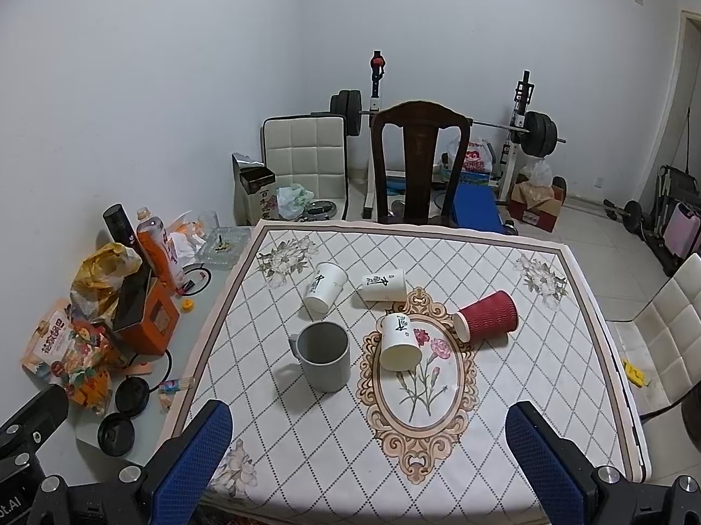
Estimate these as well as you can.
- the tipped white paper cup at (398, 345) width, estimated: 6.2 centimeters.
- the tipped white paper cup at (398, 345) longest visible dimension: 10.6 centimeters.
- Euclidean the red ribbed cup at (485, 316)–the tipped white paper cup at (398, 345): 18.3 centimeters.
